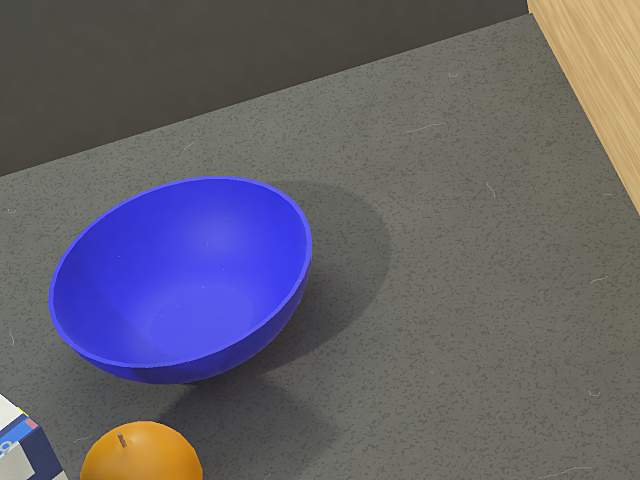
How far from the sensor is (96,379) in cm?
109.4

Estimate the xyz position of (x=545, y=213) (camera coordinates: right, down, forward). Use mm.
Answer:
(142, -17, 1111)

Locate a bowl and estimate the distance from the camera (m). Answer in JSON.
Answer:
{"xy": [183, 279], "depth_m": 1.136}

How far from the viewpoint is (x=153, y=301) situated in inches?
44.39

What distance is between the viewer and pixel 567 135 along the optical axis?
1.16 m

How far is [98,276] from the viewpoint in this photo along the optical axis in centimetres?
112.1

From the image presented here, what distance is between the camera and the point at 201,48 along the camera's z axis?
1.38m

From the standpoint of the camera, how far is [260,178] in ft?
3.94

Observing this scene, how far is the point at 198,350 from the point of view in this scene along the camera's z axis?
1087mm

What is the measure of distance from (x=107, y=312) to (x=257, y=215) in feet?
0.37

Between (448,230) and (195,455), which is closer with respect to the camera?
(195,455)

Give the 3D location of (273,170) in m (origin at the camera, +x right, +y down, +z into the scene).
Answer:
(-0.032, -0.047, 1.206)

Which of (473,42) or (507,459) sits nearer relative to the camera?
(507,459)

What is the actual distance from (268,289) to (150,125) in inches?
13.57

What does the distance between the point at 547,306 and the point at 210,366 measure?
20.4 centimetres

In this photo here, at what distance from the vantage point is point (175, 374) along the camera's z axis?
1.02m

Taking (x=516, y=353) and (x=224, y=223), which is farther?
(x=224, y=223)

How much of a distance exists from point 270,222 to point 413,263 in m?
0.09
